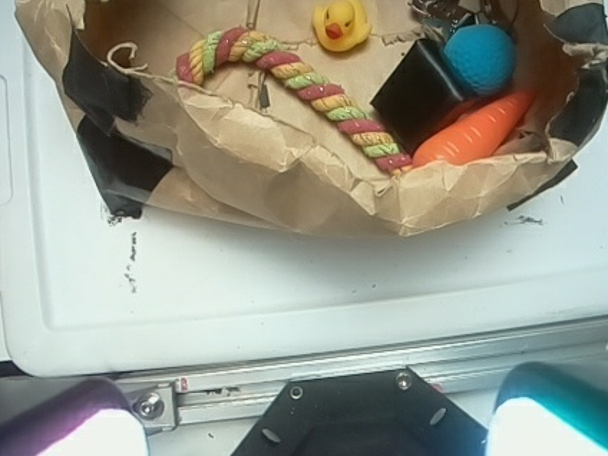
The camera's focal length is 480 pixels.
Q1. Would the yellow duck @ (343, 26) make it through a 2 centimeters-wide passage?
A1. No

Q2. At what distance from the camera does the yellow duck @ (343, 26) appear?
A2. Its depth is about 26.4 centimeters.

